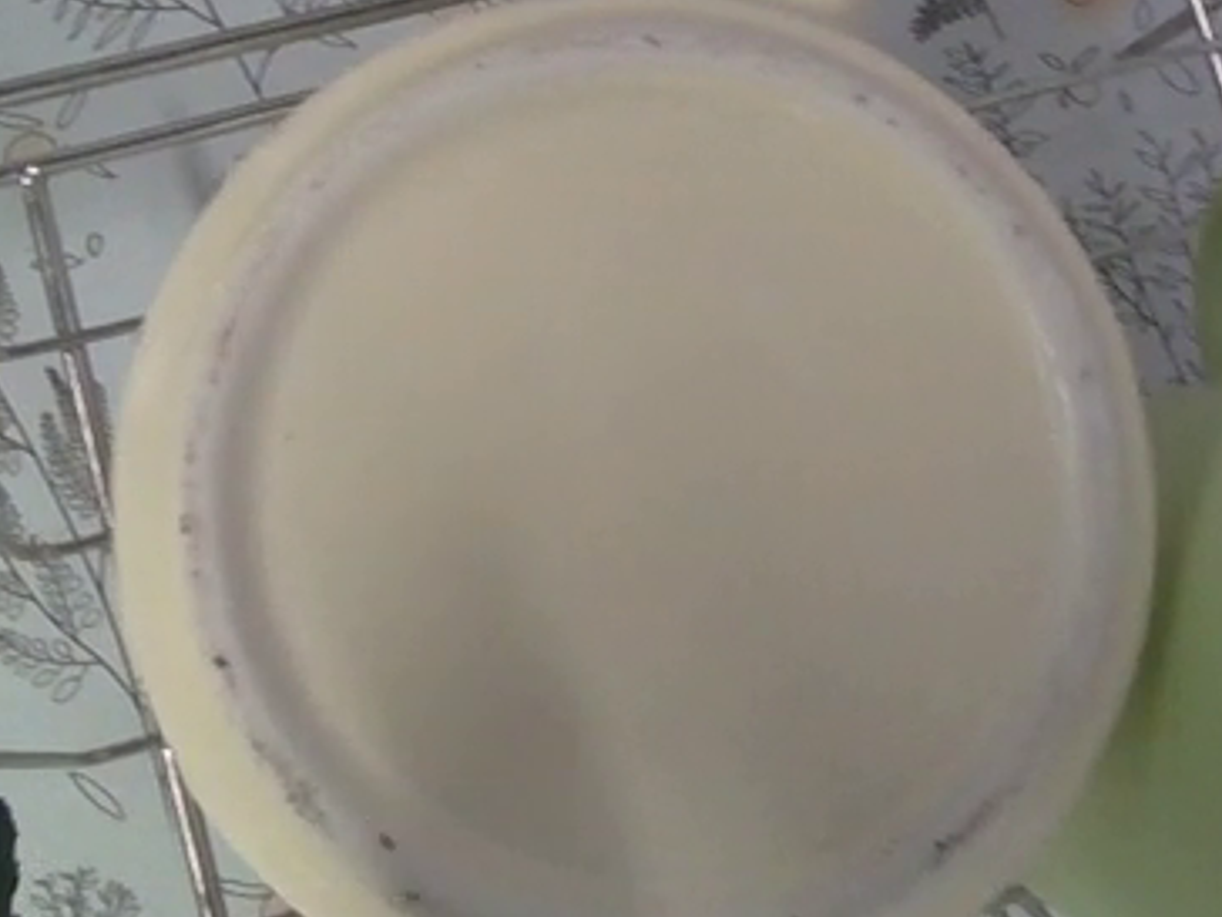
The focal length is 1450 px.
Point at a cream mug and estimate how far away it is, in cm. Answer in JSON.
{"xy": [636, 488], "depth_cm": 13.7}
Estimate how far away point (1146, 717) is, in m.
0.150
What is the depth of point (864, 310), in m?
0.143
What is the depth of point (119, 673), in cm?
23.3
